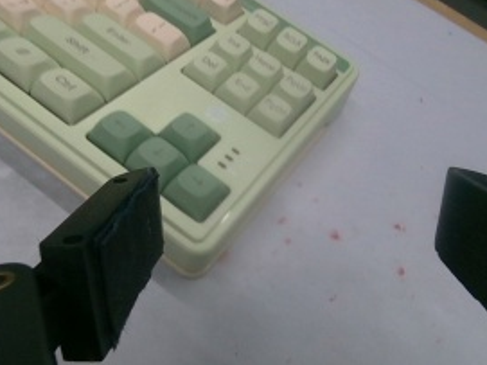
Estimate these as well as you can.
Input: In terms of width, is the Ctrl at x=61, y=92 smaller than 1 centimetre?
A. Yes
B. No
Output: B. No
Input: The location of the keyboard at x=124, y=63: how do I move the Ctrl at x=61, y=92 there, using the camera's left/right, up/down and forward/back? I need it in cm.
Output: right 1.6 centimetres / up 1.8 centimetres / forward 2.2 centimetres
